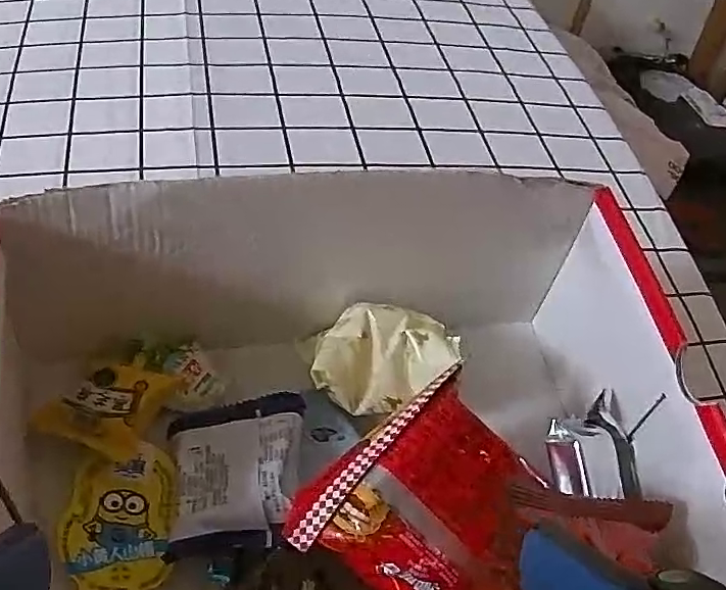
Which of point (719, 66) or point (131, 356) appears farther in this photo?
point (719, 66)

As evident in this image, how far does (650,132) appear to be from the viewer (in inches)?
40.81

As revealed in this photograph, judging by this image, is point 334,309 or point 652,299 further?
point 334,309

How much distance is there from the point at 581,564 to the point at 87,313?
0.28 metres

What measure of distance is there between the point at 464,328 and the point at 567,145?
0.695 feet

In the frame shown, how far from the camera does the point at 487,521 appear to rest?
0.28 metres

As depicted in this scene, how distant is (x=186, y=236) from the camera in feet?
1.04

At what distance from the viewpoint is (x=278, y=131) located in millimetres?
501

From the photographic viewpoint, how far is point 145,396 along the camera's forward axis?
0.32 m

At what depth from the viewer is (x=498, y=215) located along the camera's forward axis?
1.153 ft

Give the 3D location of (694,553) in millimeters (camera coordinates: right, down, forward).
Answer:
(139, 103, 282)

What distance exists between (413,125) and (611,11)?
77.9 cm

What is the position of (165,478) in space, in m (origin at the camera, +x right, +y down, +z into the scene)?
(-0.085, 0.079, 0.317)

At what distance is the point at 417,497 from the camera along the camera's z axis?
10.94 inches

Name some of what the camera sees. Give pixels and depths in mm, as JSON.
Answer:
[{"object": "checked table", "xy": [91, 77], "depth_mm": 508}]

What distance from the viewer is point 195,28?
1.870 ft

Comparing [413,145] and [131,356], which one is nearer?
[131,356]

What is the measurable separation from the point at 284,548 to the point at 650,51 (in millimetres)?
1178
